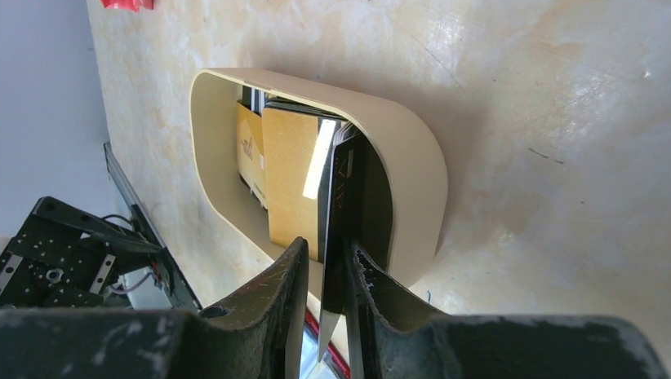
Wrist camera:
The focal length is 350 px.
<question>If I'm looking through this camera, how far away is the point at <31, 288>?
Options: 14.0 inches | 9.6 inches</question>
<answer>14.0 inches</answer>
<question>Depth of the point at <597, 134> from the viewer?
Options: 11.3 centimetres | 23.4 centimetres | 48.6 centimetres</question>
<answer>11.3 centimetres</answer>
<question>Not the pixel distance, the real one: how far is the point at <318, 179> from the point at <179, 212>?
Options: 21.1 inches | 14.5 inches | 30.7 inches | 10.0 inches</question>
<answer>14.5 inches</answer>
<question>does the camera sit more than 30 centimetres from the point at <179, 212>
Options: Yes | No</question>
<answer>Yes</answer>
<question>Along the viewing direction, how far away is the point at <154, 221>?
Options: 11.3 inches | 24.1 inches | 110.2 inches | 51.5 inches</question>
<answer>24.1 inches</answer>
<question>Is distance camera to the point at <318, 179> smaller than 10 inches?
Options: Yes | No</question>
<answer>Yes</answer>
